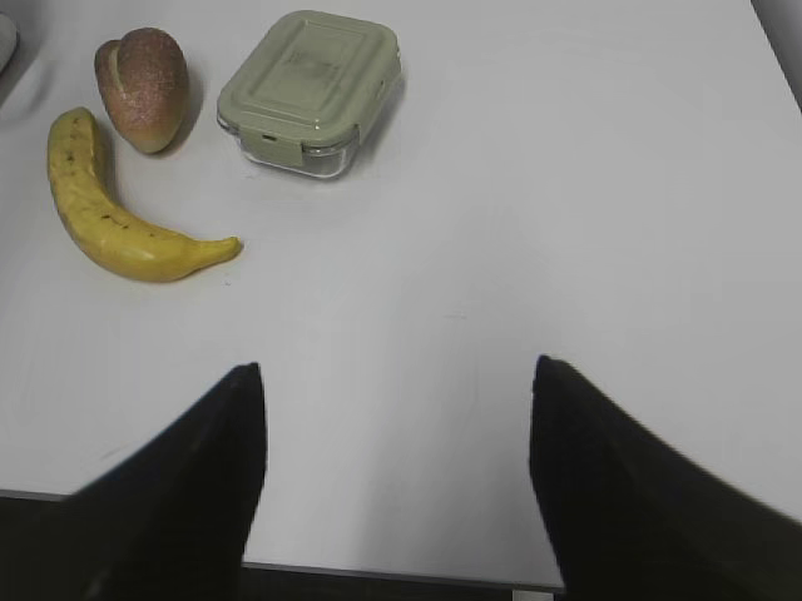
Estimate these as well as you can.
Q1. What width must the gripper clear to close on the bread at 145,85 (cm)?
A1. 6.3 cm

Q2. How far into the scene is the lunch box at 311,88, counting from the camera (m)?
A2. 0.431 m

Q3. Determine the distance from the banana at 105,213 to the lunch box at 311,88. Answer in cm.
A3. 15.9 cm

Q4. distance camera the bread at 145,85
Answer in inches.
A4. 17.4 in

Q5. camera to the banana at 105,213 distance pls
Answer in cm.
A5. 39.1 cm

